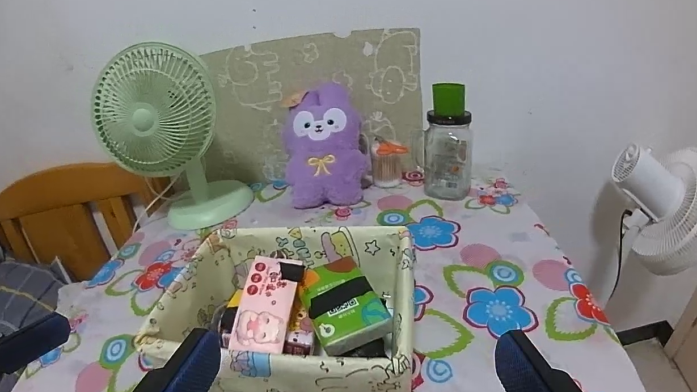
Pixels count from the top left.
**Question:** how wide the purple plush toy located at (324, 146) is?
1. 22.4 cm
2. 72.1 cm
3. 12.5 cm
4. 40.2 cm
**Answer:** 3.

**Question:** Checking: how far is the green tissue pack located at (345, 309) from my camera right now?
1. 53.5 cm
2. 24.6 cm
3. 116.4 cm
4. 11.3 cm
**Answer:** 2.

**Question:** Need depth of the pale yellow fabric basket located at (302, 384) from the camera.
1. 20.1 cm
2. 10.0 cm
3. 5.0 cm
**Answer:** 1.

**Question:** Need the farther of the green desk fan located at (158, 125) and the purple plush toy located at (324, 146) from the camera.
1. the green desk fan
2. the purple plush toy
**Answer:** 2.

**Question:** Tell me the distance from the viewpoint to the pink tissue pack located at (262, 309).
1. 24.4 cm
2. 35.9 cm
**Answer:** 1.

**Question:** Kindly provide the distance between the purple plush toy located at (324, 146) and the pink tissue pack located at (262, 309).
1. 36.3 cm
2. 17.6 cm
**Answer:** 1.

